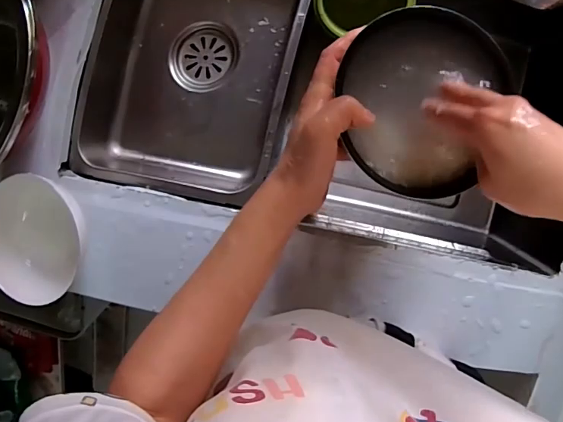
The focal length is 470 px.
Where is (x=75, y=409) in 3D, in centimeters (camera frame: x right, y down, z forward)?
(-14.9, 13.0, 28.0)

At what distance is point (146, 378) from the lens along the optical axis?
335 mm

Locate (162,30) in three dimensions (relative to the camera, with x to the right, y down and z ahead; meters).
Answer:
(-0.171, -0.248, 0.598)

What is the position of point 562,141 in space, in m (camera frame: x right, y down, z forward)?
(0.174, -0.047, 0.253)

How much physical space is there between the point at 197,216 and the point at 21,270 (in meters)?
0.217

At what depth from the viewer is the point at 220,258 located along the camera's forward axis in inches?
14.03

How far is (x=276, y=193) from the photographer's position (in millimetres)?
354

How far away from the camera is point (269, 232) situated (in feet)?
1.171

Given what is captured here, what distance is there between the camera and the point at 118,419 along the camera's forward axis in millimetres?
278

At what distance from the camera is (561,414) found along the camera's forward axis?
545mm

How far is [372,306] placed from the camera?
1.718 ft

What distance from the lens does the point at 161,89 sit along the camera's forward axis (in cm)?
61.1

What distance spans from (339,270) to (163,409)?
25.8cm

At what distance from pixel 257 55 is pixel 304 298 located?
1.036ft

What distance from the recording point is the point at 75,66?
19.61 inches
